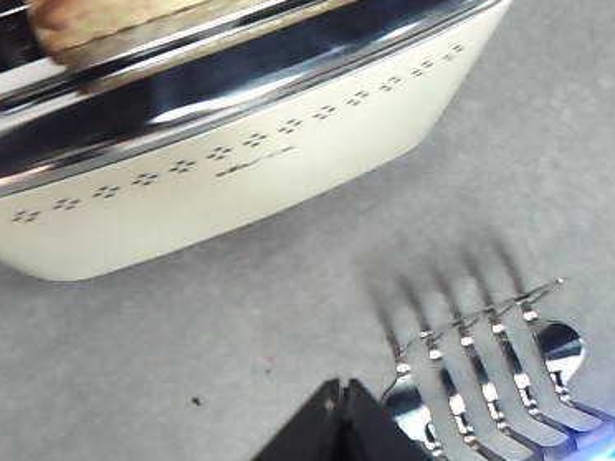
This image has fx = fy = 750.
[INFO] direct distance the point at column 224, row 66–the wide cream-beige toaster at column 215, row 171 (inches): 2.2
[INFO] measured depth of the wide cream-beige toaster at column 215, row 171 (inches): 10.9
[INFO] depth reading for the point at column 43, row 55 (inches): 9.0
